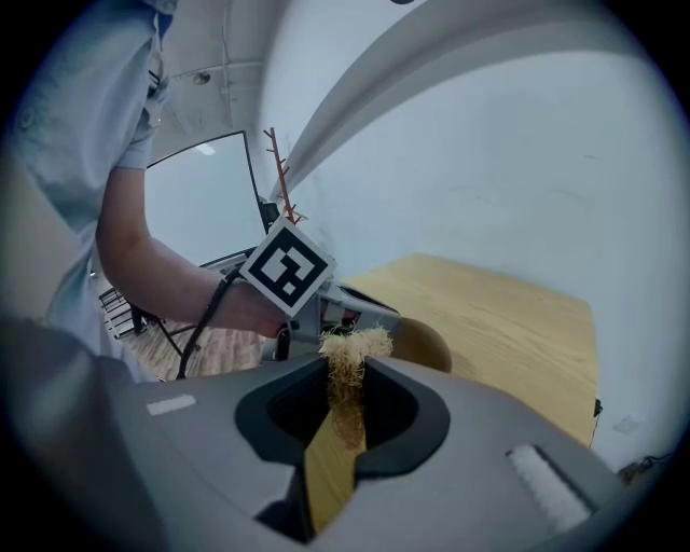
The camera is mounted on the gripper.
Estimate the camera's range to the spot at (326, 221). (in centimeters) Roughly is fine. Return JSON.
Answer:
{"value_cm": 124}
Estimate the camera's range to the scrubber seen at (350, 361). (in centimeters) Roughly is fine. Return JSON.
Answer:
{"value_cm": 9}
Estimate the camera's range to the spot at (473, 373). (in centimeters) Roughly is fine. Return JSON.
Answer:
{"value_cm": 17}
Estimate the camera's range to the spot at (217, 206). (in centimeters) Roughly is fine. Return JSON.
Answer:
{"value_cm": 93}
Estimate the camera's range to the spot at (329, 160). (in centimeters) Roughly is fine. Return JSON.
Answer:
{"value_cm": 89}
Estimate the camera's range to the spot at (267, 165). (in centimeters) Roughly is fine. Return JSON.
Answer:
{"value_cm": 189}
